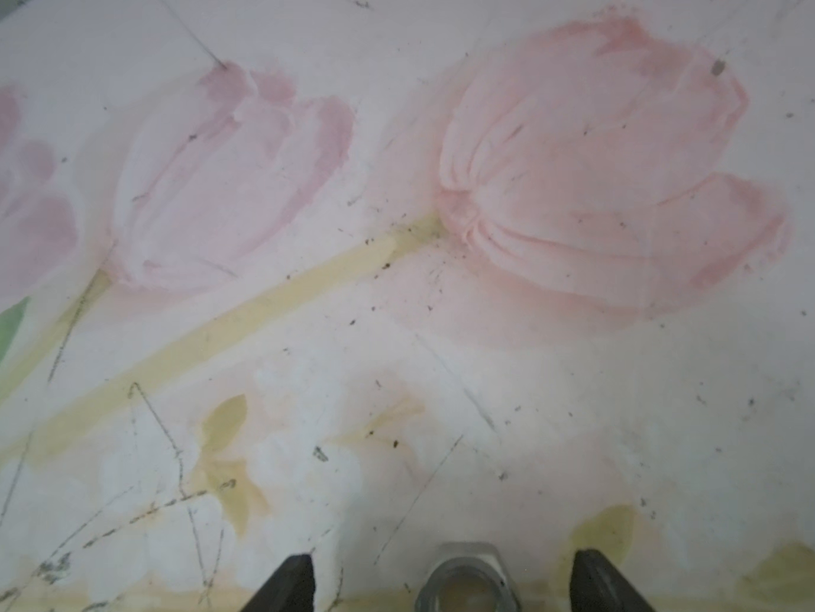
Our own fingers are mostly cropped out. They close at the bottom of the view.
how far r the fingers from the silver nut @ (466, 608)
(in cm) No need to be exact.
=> 1
